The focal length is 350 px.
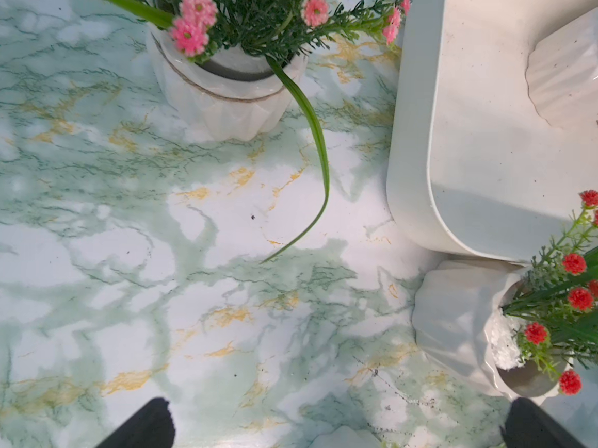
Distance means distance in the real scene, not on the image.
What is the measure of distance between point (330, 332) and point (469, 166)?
18.9cm

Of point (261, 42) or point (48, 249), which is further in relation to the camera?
point (48, 249)

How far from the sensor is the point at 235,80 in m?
0.181

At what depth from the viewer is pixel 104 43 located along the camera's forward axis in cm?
24.0

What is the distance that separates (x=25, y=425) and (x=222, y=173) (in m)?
0.179

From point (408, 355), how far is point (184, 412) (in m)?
0.173

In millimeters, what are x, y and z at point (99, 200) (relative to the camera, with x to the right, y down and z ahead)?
(-125, -14, 234)

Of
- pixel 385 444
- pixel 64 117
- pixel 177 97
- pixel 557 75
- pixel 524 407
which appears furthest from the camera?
pixel 557 75

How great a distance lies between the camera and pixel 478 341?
8.36 inches

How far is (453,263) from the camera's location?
10.70 inches

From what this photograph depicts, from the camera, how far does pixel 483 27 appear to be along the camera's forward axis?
32.1 cm

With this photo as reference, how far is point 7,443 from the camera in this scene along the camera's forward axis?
8.40 inches

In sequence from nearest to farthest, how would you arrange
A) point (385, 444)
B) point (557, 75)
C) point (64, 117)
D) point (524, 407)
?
point (524, 407) < point (64, 117) < point (385, 444) < point (557, 75)

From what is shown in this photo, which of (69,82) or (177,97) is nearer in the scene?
(177,97)

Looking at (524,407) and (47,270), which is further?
(47,270)

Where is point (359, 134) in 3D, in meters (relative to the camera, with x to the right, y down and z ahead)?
(0.052, -0.070, 0.284)

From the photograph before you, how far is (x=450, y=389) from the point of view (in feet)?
0.949

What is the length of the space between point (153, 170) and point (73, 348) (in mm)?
113

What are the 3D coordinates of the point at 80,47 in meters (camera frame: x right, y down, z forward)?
(-0.139, -0.107, 0.237)

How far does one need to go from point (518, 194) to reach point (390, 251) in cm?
15.2

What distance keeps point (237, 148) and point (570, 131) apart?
351 mm

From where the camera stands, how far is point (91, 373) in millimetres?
226

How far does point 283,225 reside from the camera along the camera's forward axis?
0.262 meters
